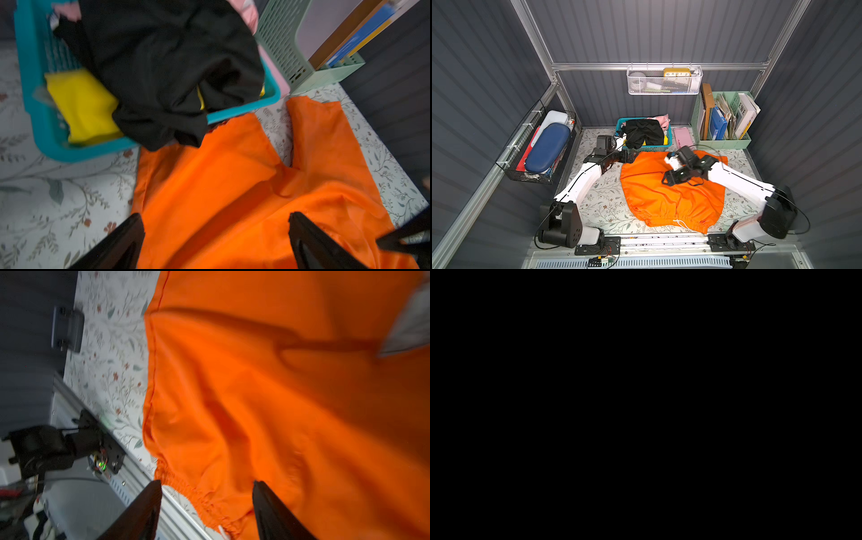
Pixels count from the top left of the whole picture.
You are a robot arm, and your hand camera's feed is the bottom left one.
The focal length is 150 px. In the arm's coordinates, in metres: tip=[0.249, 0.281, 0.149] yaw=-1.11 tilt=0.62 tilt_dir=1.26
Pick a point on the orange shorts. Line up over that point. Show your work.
Orange shorts: pixel (278, 399)
Going straight down, the gripper lands at: (250, 439)
Error right in the image ≈ 0.033 m
Error up in the image ≈ 0.052 m
Image right, in the arm's axes = (cos(yaw), sin(yaw)) = (cos(-1.11), sin(-1.11)) = (0.445, -0.896)
Image up, in the arm's axes = (-sin(yaw), cos(yaw)) = (0.896, 0.445)
Move = error right × image right + error up × image up = 0.033 × (0.445, -0.896) + 0.052 × (0.896, 0.445) = (0.061, -0.006) m
Target = tip + move = (0.249, 0.281) + (0.061, -0.006) = (0.310, 0.275) m
Length of the move = √(0.061² + (-0.006)²) = 0.061 m
Lined up before the move (within 0.02 m)? 0.061 ≥ 0.02, so no
